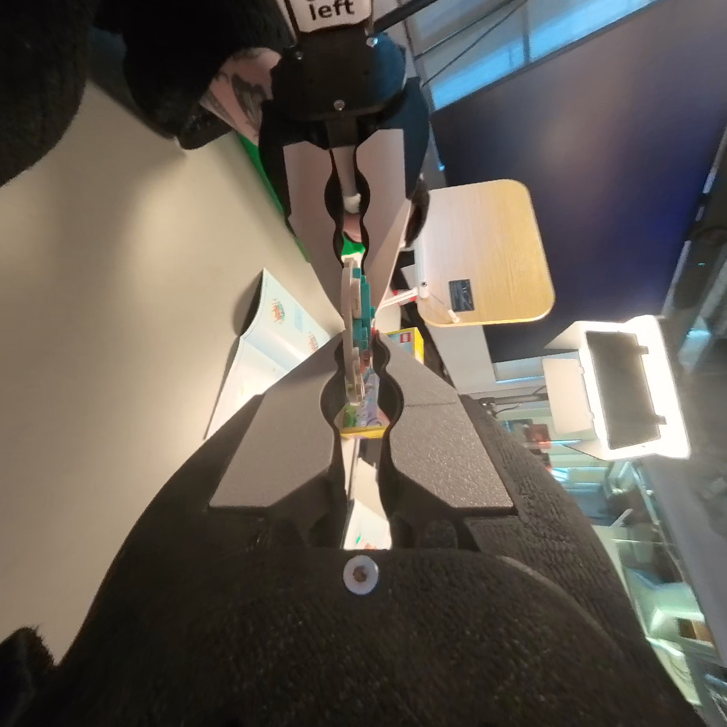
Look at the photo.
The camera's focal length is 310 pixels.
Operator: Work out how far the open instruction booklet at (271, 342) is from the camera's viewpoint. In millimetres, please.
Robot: around 399 mm
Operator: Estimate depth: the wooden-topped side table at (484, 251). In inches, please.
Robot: around 23.4 in
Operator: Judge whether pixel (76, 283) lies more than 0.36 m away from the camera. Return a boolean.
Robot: false
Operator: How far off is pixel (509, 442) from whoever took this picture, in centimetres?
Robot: around 7.9 cm
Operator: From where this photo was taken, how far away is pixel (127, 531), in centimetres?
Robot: around 23.9 cm
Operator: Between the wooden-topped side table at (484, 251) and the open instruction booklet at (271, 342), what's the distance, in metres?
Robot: around 0.449 m
